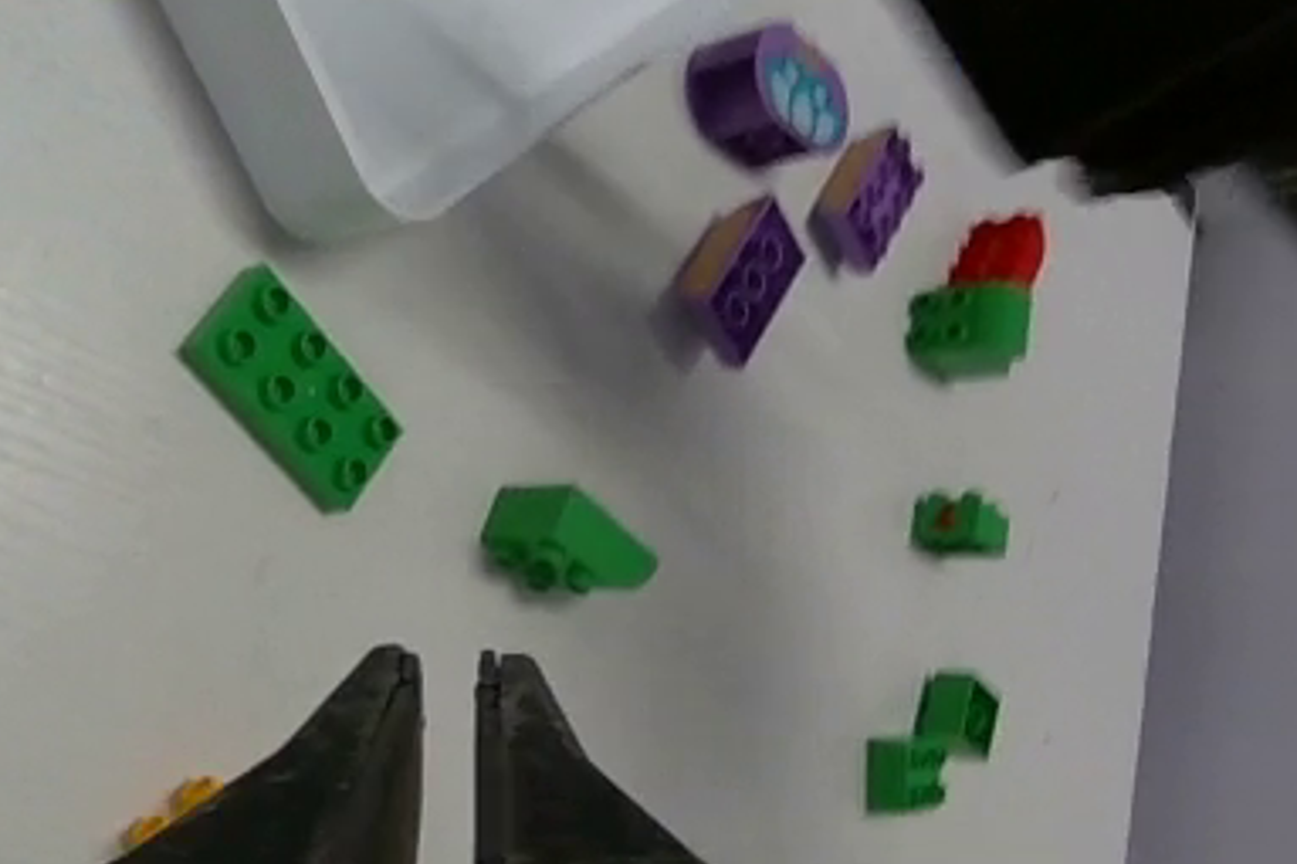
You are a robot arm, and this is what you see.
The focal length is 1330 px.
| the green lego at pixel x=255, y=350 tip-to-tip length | 6.2 centimetres |
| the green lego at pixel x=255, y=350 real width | 3.2 centimetres |
